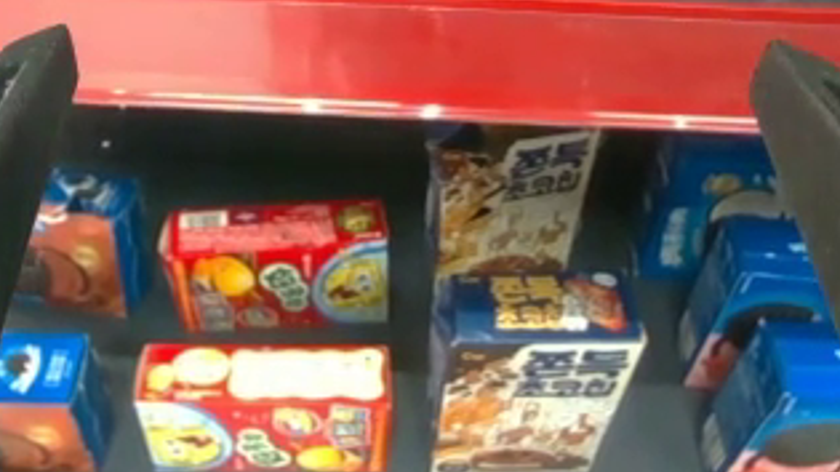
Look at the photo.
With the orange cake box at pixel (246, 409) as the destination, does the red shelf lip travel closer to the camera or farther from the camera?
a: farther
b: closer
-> a
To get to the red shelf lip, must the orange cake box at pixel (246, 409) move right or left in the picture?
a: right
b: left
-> a
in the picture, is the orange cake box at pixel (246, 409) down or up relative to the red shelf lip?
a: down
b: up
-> a
